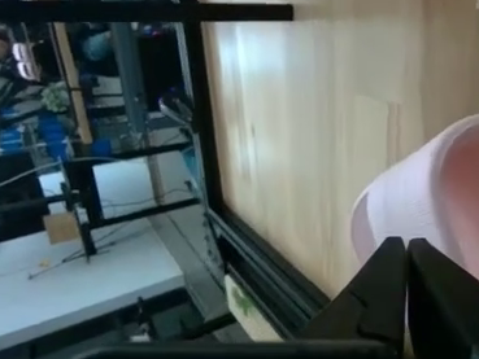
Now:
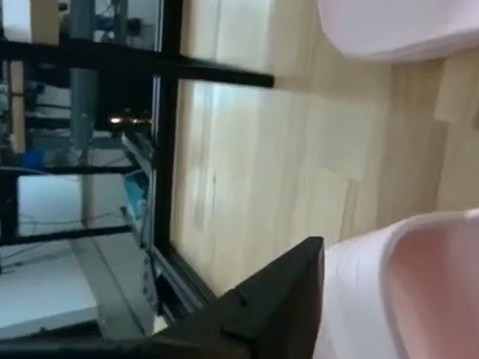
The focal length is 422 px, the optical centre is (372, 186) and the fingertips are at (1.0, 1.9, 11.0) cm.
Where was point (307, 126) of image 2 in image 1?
[335, 55]
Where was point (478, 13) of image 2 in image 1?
out of view
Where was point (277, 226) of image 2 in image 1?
[320, 169]
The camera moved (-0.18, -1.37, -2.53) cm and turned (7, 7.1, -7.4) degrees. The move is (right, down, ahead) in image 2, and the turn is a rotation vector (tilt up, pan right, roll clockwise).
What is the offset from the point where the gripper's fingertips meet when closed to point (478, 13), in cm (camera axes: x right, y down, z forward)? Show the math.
Same point in image 1: out of view, so can't triangulate
Depth by eye ≈ 15.8 cm
Right of the camera = (x - centre x) * depth / focal length = (478 - 372) * 15.8 / 422 = 4.0 cm
Down from the camera = (y - centre y) * depth / focal length = (13 - 186) * 15.8 / 422 = -6.5 cm
Offset = (right, down, depth) - fingertips = (4.0, -6.5, 15.8) - (1.0, 1.9, 11.0) = (3.0, -8.4, 4.8) cm
Would the fingertips close on that exact spot? no
